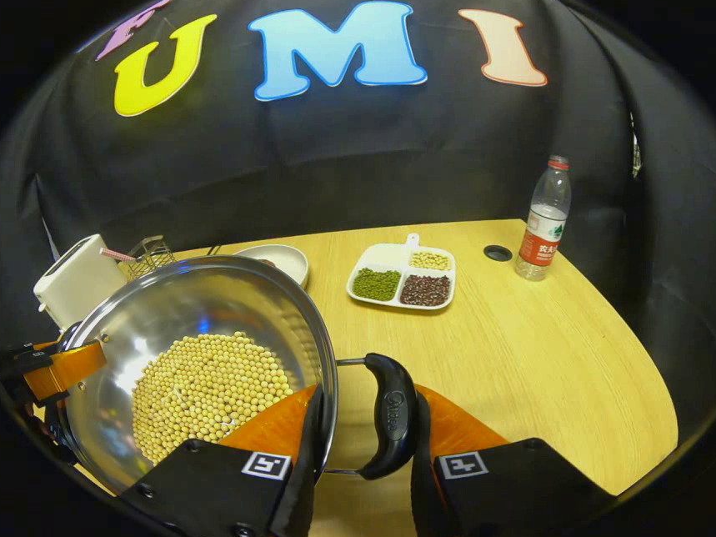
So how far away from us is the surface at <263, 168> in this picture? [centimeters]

It's about 52.7 centimeters away.

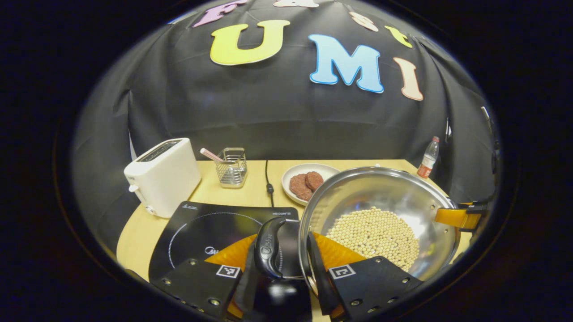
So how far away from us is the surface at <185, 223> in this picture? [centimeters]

It's about 21.9 centimeters away.

